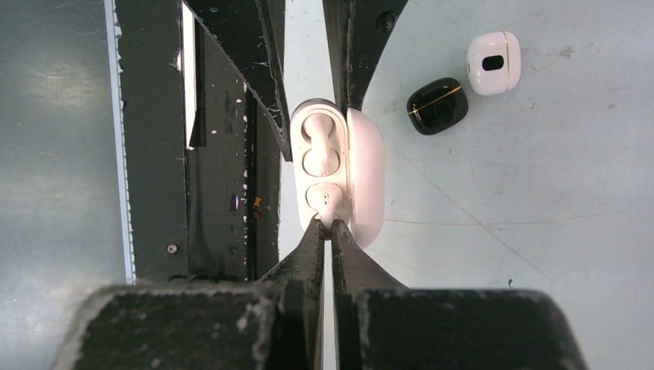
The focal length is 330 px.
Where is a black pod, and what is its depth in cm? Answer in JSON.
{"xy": [436, 104], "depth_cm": 29.8}
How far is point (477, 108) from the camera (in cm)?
32.1
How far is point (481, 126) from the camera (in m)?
0.325
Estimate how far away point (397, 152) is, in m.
0.330
